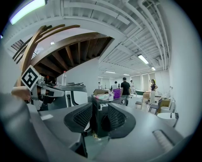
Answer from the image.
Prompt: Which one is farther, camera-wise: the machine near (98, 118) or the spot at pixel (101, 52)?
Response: The spot at pixel (101, 52)

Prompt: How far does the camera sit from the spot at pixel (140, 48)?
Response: Around 1.21 m

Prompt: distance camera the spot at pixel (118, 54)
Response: Around 2.18 m

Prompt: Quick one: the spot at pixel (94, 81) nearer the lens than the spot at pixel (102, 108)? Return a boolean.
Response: False

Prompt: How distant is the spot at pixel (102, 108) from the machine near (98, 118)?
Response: Around 0.27 m

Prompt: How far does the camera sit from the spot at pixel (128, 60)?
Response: Around 2.69 m

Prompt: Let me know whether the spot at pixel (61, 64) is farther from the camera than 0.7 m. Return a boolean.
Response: True

